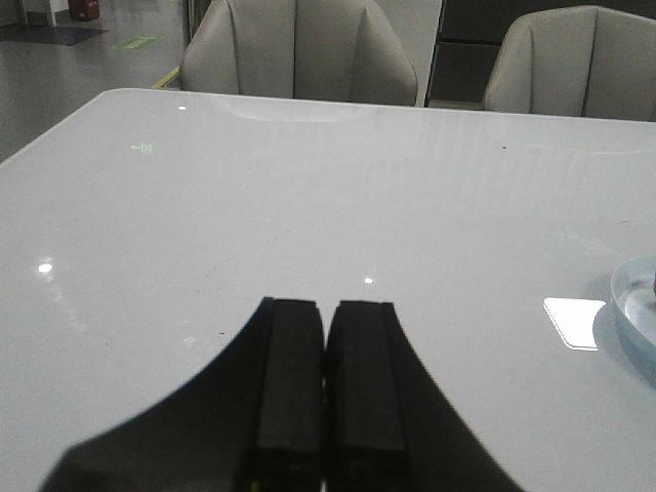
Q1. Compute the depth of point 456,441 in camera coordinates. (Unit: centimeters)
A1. It's roughly 7.3 centimeters from the lens.

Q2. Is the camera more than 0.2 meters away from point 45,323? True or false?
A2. True

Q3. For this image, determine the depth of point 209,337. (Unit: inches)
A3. The depth is 13.7 inches.

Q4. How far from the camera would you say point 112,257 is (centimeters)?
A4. Estimated at 42.5 centimeters.

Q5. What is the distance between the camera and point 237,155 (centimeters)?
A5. Close to 64.1 centimeters.

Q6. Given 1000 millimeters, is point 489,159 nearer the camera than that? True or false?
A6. True

